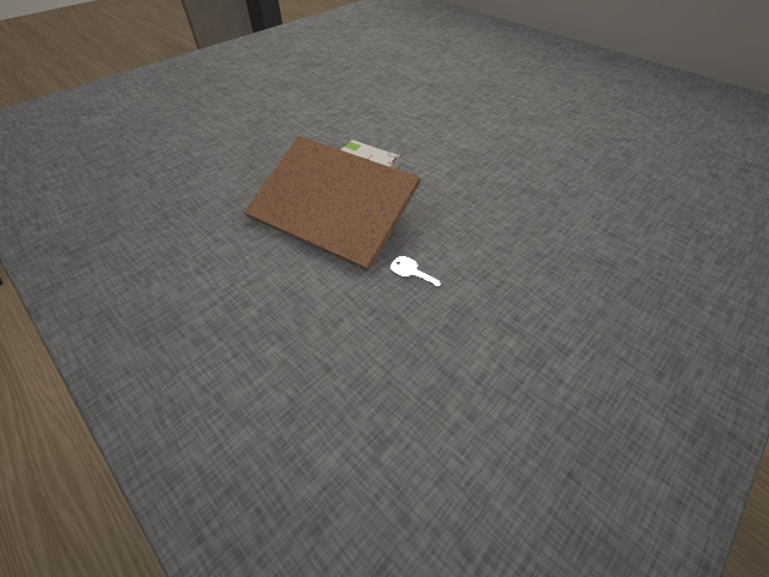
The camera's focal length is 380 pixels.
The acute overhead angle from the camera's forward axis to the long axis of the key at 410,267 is 55°.
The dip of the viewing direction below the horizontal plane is 52°.
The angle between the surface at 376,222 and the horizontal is 20°.
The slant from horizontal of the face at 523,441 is 0°.
